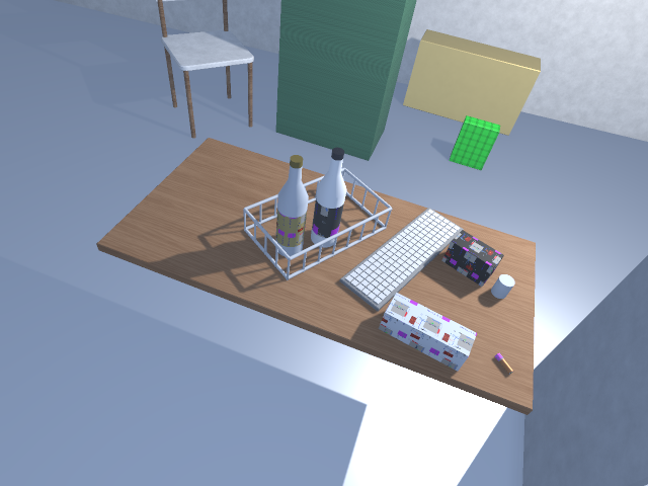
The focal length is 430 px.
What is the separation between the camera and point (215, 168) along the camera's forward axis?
4.618ft

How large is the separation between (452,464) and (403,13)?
6.539 feet

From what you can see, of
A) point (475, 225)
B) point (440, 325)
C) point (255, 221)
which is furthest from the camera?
point (475, 225)

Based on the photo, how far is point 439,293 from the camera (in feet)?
3.809

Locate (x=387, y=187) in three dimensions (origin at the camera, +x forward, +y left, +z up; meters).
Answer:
(2.576, -0.377, 0.329)

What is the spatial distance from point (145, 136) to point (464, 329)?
233.2 centimetres

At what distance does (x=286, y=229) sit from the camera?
111.0 centimetres

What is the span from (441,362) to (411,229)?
1.399ft

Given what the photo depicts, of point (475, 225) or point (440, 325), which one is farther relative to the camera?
point (475, 225)

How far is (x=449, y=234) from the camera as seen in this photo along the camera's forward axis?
129.8 cm

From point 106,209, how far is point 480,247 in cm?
184.2

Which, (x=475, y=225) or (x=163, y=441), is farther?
(x=163, y=441)

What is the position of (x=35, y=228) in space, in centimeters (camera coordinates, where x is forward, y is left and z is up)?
(205.3, 136.8, 7.0)

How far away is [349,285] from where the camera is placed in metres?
1.126

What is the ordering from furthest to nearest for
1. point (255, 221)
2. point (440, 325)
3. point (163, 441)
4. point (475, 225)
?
point (163, 441), point (475, 225), point (255, 221), point (440, 325)

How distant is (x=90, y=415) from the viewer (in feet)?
4.957

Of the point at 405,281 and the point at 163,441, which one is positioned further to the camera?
the point at 163,441

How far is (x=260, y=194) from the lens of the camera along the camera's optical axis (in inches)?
53.00

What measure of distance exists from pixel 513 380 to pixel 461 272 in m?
0.320

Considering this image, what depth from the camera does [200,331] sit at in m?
1.783

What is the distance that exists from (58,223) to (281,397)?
1.392 m

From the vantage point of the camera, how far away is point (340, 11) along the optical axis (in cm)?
219.3

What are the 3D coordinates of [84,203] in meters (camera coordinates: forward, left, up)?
(2.203, 1.220, 0.204)
